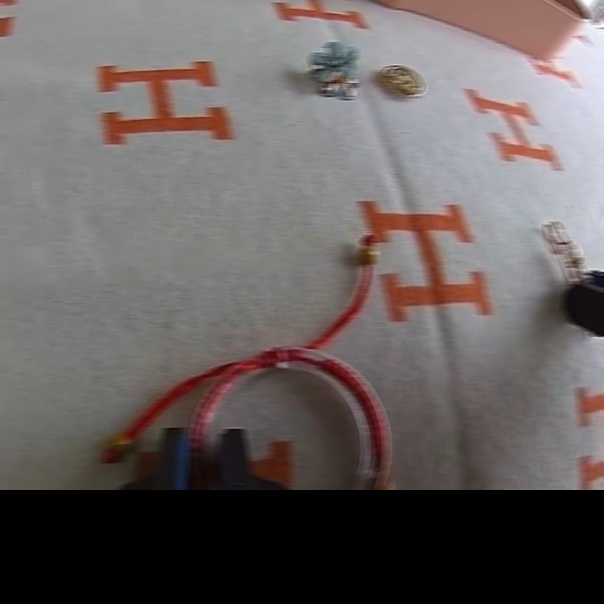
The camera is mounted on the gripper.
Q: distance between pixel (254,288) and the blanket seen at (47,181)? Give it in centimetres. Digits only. 8.0
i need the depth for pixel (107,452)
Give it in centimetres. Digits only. 10.8
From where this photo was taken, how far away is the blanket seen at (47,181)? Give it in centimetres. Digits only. 14.0
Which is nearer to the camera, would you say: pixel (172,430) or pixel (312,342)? pixel (172,430)
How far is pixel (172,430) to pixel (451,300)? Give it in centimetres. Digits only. 10.7
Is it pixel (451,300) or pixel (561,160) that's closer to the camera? pixel (451,300)
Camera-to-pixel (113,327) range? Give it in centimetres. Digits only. 12.5
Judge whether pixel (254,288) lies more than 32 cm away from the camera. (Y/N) N
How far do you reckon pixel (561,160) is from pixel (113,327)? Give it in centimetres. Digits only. 23.6
